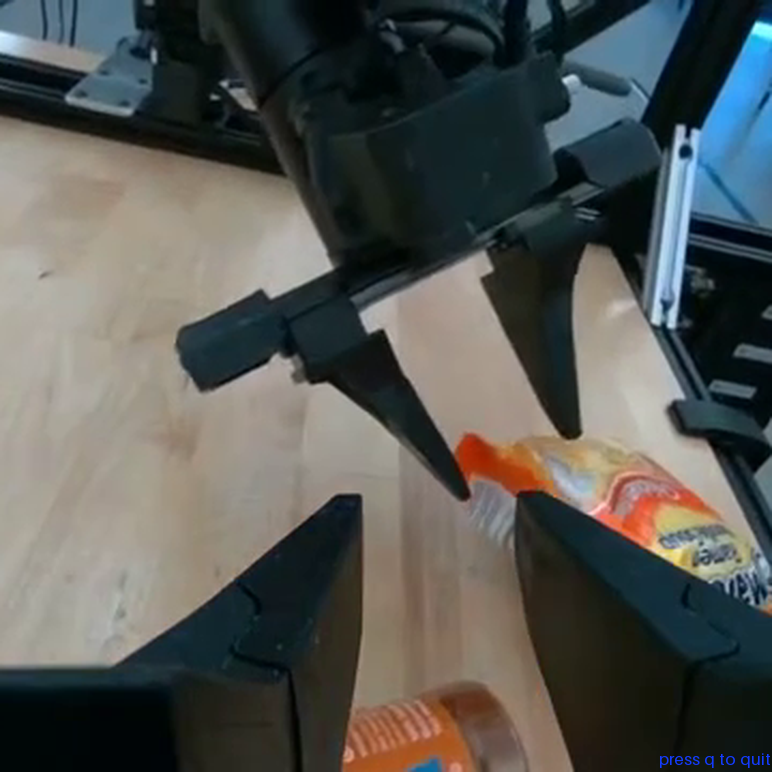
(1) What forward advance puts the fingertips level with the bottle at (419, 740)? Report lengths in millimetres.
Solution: approx. 48 millimetres
